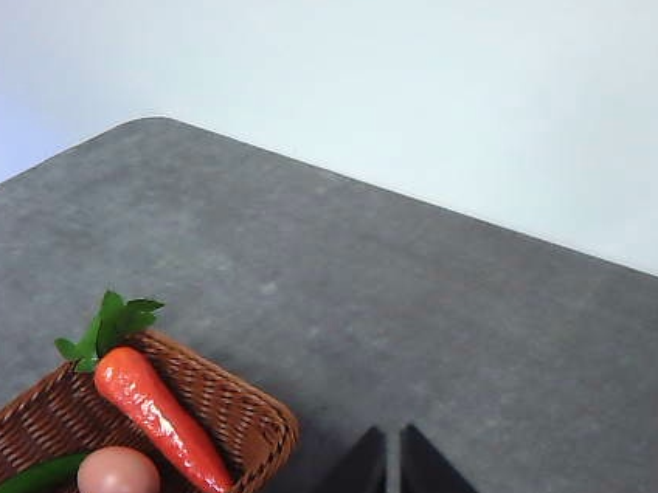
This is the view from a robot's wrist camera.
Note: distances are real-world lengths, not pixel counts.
So how far is point (416, 389) from point (323, 248)? about 21.9cm
So how far is point (346, 402) from point (637, 422)? about 22.1cm
So how far is point (118, 237) from point (64, 157)? about 23.4cm
delta depth point (81, 222) vs point (416, 389)? about 26.5cm
I want to know how far point (118, 237) is from the camera. about 78.6cm
Range to point (346, 402)? about 55.2cm
Between point (323, 248) and point (637, 422), which is further from where the shot was taken? point (323, 248)
